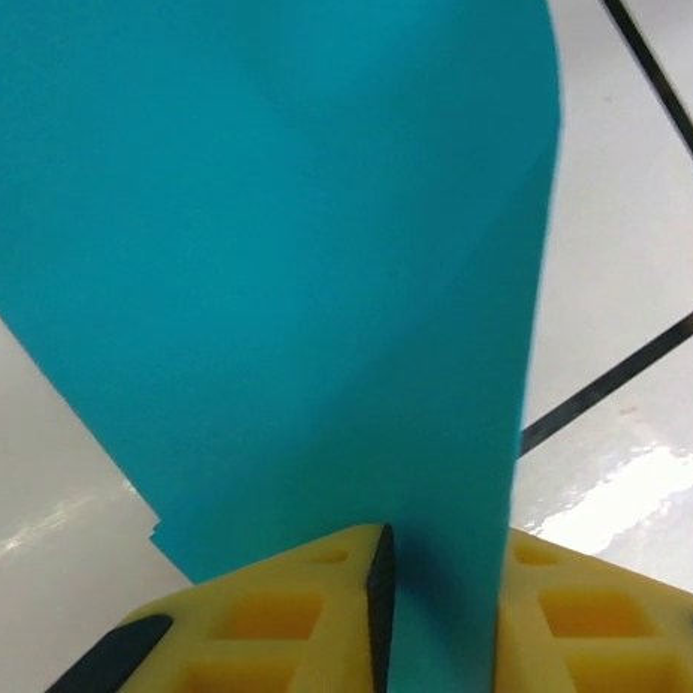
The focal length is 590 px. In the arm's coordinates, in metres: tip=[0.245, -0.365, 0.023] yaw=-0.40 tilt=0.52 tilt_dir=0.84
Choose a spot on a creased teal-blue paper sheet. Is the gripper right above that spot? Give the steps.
Creased teal-blue paper sheet: pixel (250, 199)
Going straight down, the gripper lands at: (434, 552)
Offset right in the image ~ -0.029 m
Offset up in the image ~ 0.057 m
Image right, in the arm's axes = (cos(yaw), sin(yaw)) = (cos(-0.40), sin(-0.40)) = (0.921, -0.389)
Image up, in the arm's axes = (-sin(yaw), cos(yaw)) = (0.389, 0.921)
Move = offset right * image right + offset up * image up = -0.029 * (0.921, -0.389) + 0.057 * (0.389, 0.921) = (-0.005, 0.064) m
Target = tip + move = (0.245, -0.365) + (-0.005, 0.064) = (0.240, -0.301) m
Distance to move = sqrt((-0.005)**2 + 0.064**2) = 0.064 m
Lined up (within 0.02 m)? 0.064 >= 0.02, so no
